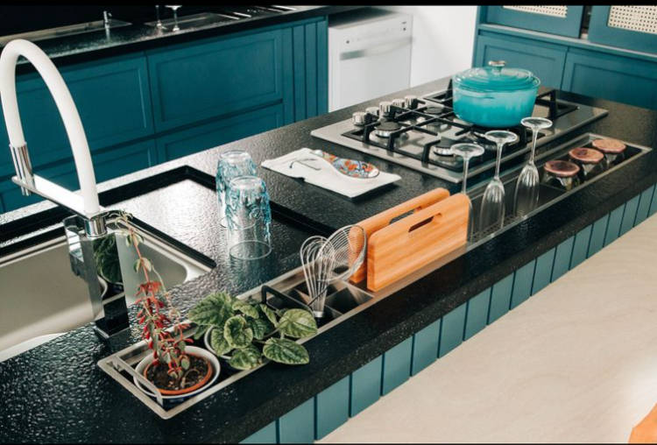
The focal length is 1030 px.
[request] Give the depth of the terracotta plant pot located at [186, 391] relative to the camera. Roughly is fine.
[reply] 1.7 metres
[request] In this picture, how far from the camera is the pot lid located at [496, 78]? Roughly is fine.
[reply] 2.6 metres
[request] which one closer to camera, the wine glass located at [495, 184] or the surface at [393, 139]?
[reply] the wine glass located at [495, 184]
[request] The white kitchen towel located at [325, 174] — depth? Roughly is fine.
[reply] 2.4 metres
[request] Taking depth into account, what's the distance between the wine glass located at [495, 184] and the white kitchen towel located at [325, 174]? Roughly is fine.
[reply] 0.4 metres
